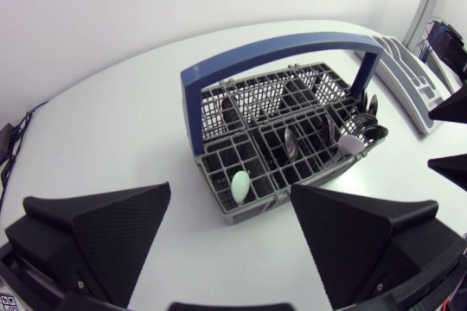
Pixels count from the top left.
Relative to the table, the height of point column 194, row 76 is 20.8 centimetres.
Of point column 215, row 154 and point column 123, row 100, point column 123, row 100 is lower.
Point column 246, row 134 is 12.1 centimetres above the table.
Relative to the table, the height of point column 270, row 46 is 21.6 centimetres.
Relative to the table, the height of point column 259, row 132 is 11.9 centimetres.
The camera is 28.7 centimetres above the table.
